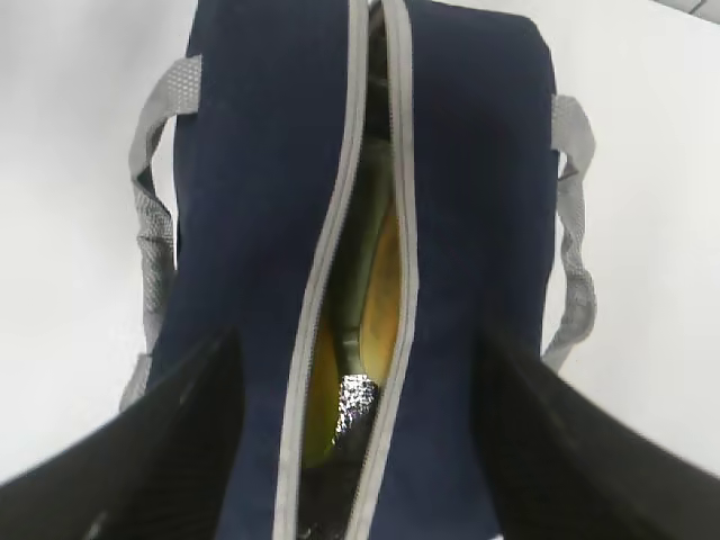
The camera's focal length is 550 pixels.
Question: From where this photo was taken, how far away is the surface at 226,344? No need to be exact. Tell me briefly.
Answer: The surface at 226,344 sits 106 mm from the camera.

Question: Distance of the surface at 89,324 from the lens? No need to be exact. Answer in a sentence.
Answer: The z-distance from the camera to the surface at 89,324 is 383 mm.

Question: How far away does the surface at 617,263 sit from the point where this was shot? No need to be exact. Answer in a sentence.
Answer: The distance from the camera to the surface at 617,263 is 393 mm.

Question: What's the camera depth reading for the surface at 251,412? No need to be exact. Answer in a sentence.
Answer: From the look of it, the surface at 251,412 is 116 mm from the camera.

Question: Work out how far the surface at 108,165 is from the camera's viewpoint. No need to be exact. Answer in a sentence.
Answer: The estimated depth of the surface at 108,165 from the camera is 400 mm.

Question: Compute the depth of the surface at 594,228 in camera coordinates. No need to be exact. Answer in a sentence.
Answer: Measured from the camera, the surface at 594,228 is 396 mm away.

